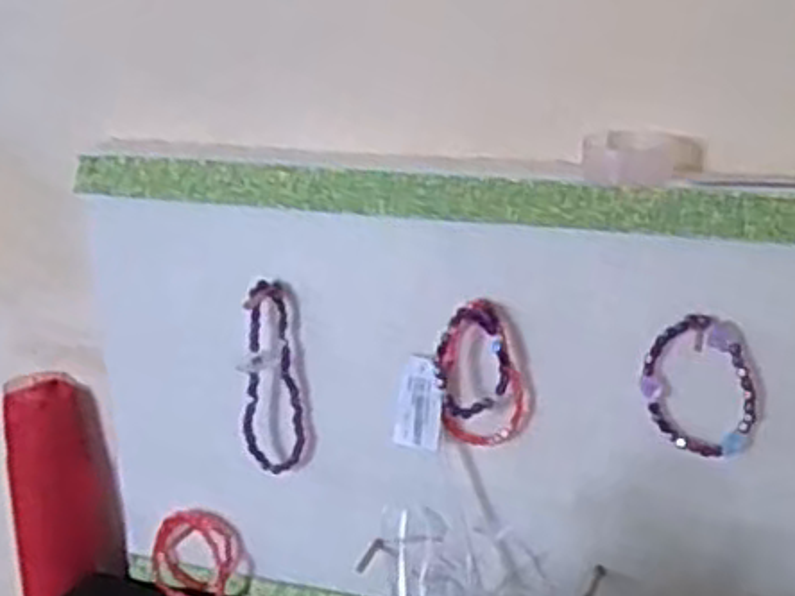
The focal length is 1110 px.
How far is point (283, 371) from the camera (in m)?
0.69
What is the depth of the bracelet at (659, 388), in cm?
62.3
